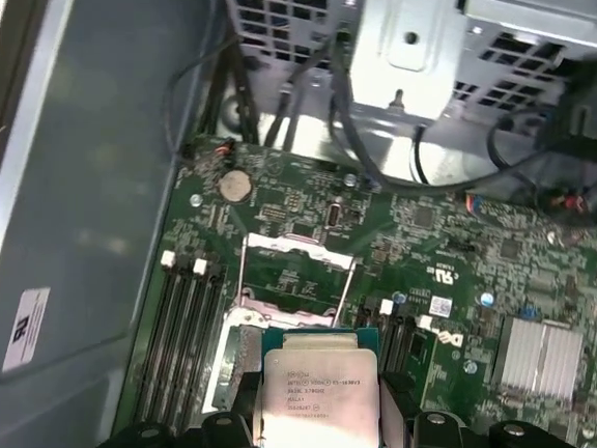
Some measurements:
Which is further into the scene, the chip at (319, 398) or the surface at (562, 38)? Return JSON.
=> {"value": "surface at (562, 38)"}
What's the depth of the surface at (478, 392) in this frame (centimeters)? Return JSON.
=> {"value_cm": 26}
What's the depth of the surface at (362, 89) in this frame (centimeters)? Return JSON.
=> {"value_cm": 19}
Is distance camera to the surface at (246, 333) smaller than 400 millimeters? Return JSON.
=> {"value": true}
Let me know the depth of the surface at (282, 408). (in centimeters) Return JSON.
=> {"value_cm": 15}
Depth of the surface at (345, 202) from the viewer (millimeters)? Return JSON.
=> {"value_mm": 266}
